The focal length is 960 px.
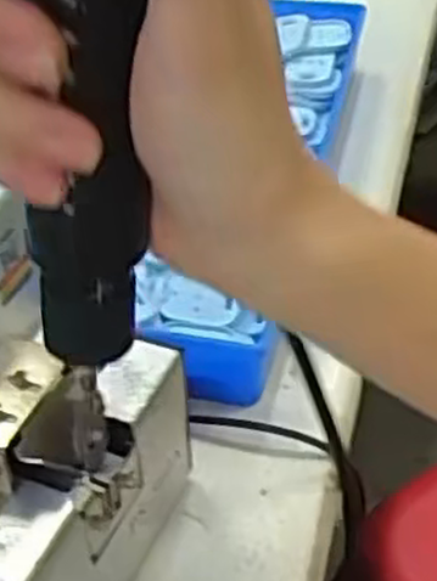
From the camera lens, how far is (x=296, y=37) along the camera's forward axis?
0.610 metres

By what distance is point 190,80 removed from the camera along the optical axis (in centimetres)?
21.0

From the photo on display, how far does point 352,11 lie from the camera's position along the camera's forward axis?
620 millimetres

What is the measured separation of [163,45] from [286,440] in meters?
0.243

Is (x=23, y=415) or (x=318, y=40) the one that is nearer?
(x=23, y=415)

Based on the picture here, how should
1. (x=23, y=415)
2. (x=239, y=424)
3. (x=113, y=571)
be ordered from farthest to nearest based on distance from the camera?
(x=239, y=424), (x=113, y=571), (x=23, y=415)

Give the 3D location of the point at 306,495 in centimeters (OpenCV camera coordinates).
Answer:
(3.7, 8.7, 40.4)

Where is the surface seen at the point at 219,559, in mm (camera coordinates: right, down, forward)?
(0, 109, 381)

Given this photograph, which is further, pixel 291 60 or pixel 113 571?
pixel 291 60

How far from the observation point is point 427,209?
1555mm

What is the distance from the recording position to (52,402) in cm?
31.4

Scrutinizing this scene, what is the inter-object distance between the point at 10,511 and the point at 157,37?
169 millimetres

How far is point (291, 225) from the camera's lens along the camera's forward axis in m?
0.236

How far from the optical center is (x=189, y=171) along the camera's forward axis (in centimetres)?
22.3

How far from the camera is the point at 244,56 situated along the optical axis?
210 mm

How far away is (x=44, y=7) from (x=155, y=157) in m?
0.042

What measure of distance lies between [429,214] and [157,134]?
1385 millimetres

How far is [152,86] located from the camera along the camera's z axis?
217 millimetres

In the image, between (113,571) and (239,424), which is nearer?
(113,571)

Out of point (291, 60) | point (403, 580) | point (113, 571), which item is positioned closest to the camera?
point (113, 571)

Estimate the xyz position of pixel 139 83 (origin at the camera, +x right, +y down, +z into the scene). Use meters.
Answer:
(-0.018, -0.047, 0.220)

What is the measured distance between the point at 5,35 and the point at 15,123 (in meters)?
0.020

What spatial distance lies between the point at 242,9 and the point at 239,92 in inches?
0.72
